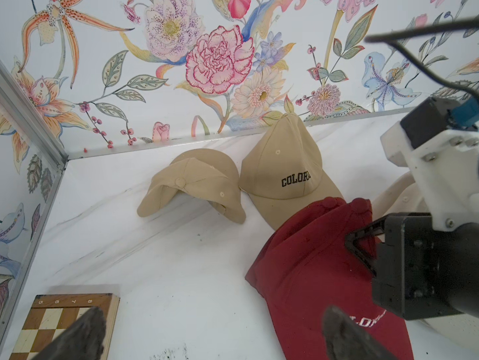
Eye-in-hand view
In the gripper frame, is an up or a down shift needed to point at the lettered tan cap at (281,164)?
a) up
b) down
b
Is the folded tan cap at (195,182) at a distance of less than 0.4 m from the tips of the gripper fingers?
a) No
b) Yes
b
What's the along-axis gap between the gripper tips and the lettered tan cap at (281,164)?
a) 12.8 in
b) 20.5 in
a
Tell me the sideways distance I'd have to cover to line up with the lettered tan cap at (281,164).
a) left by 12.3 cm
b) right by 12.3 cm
b
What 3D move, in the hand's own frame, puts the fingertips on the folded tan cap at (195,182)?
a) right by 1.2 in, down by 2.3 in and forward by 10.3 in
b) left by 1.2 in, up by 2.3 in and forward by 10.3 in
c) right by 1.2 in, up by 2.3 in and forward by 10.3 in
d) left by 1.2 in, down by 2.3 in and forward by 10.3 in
d
